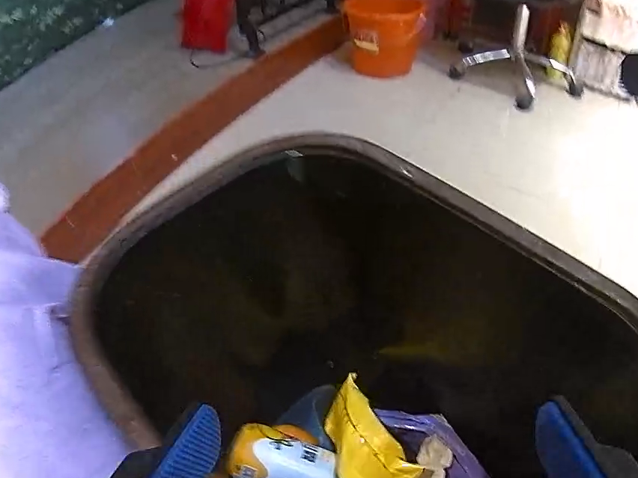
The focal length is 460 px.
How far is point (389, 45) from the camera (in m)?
1.418
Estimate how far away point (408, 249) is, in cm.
28.8
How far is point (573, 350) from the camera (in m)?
0.234
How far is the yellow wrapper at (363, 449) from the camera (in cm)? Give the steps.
Real size: about 5.5 cm
Edge pixels: (336, 471), (389, 431)
Size in pixels = sqrt((389 - 336)^2 + (471 - 431)^2) = 66 px
Depth = focal length * real size / size in pixels = 460 * 5.5 / 66 = 38.3 cm
